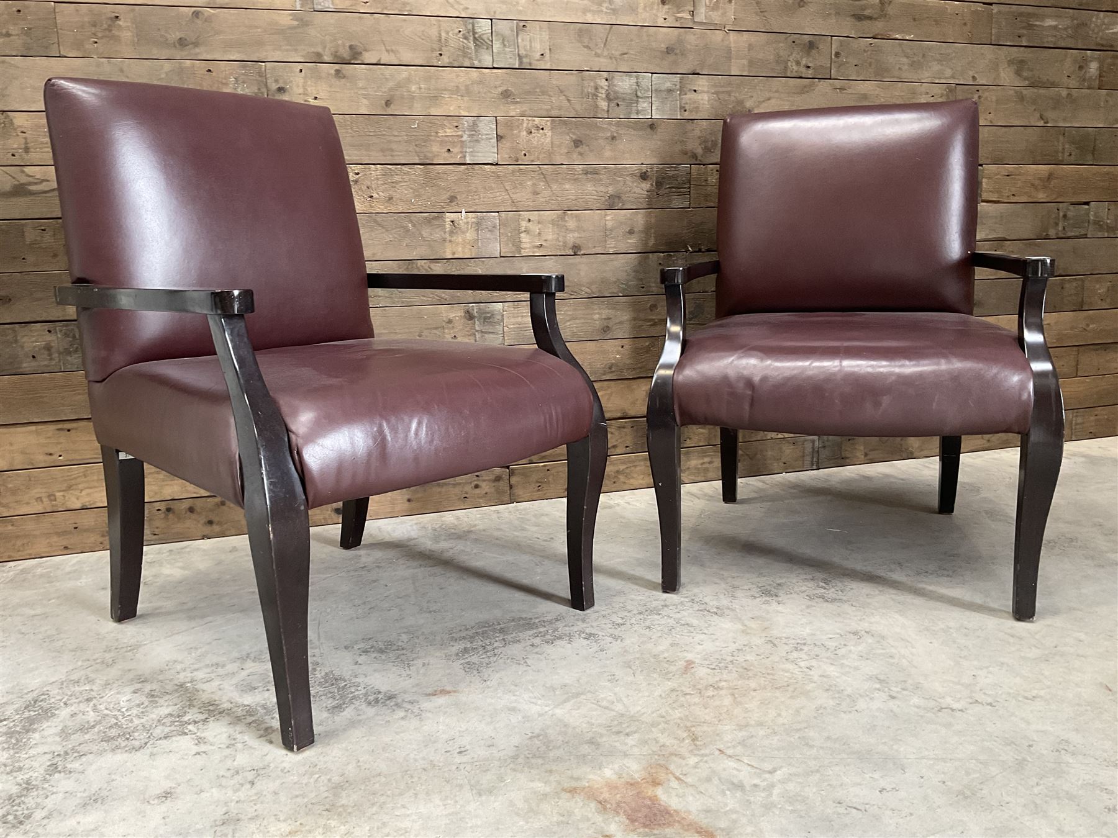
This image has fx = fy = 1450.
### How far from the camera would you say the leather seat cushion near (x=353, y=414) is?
1.65 m

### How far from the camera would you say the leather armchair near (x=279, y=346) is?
2.02 m

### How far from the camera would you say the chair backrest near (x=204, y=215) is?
1.94 m

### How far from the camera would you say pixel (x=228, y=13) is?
2.24 m

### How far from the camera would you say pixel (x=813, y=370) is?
1.93 m

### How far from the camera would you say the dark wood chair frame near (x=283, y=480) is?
1.60 m

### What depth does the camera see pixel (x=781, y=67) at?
2.58 m

